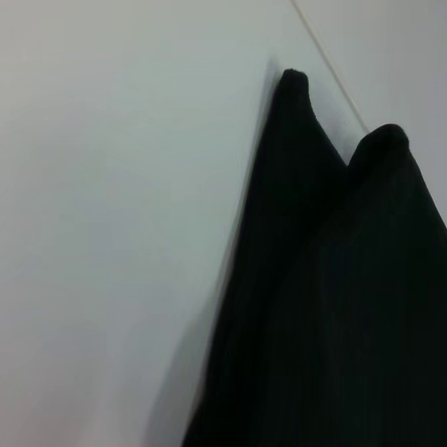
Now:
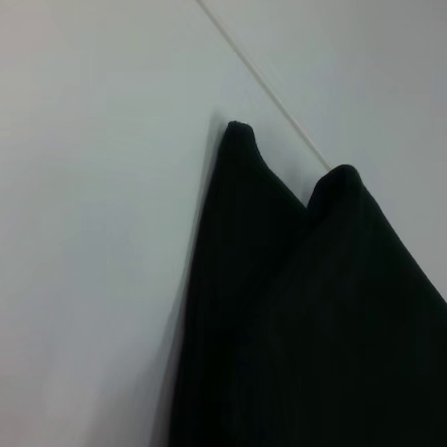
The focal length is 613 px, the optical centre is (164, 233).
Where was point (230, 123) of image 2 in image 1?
[286, 71]
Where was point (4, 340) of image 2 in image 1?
[82, 245]
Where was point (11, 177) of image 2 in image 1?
[93, 91]
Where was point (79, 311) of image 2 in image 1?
[145, 229]
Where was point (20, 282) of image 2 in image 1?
[97, 192]
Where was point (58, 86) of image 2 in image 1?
[135, 10]
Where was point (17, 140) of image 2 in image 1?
[99, 57]
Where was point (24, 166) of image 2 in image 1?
[104, 83]
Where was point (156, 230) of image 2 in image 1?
[215, 165]
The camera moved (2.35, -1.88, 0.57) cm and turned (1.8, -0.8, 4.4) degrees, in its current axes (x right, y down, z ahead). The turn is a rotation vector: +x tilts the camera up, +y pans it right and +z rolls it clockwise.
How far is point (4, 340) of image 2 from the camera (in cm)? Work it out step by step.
Same point in image 1: (82, 245)
Lens distortion: small
With the camera's turn undone = (82, 245) rotated by (-1.8, 0.8, -4.4) degrees = (92, 270)
Parallax in x = 92 - 4 = 88 px
Pixels from centre = 92 - 164 = -72 px
Depth = (focal length · move right - pixels from centre · move ahead) / parallax = (613 · 2.35 - (-72) · 0.57) / 88 = (1440.55 - (-41.04)) / 88 = 1481.59 / 88 = 16.8 cm
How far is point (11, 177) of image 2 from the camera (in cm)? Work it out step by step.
Same point in image 1: (93, 91)
Lens distortion: small
With the camera's turn undone = (93, 91) rotated by (-1.8, 0.8, -4.4) degrees = (92, 117)
Parallax in x = 92 - 11 = 81 px
Pixels from centre = 92 - 164 = -72 px
Depth = (focal length · move right - pixels from centre · move ahead) / parallax = (613 · 2.35 - (-72) · 0.57) / 81 = (1440.55 - (-41.04)) / 81 = 1481.59 / 81 = 18.3 cm
